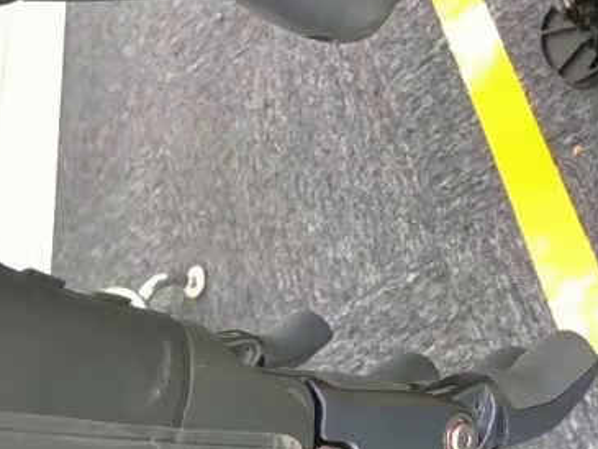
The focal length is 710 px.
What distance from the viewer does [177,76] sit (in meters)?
1.329

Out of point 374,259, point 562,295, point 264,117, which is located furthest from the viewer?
point 264,117

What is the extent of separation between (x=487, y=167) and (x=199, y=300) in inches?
21.40

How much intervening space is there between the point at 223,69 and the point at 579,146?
697 millimetres

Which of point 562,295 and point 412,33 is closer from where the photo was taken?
point 562,295

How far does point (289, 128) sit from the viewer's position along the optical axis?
1.032 metres

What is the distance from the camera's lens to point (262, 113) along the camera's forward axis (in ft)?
3.588

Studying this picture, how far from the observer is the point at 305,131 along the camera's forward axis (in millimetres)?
1002

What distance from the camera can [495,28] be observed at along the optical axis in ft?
2.535

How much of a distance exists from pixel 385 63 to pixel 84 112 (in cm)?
92.0

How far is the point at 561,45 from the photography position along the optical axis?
68.6 cm

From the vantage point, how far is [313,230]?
94.4cm

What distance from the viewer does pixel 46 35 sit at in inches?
68.60

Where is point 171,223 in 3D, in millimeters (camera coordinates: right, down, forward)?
(-209, -4, 1232)

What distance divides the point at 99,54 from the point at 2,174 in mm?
331

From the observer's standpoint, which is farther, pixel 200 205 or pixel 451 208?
pixel 200 205

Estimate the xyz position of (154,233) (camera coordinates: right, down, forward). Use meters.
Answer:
(-0.243, 0.013, 1.270)

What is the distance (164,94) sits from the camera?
135.2 centimetres

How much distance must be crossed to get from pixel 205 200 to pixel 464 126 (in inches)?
20.38

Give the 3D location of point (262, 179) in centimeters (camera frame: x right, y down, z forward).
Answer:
(-4.9, -6.8, 105.8)

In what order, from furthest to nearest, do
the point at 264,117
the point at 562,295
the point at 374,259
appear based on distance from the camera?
the point at 264,117 → the point at 374,259 → the point at 562,295

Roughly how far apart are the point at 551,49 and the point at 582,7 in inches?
3.67

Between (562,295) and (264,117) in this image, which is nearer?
(562,295)
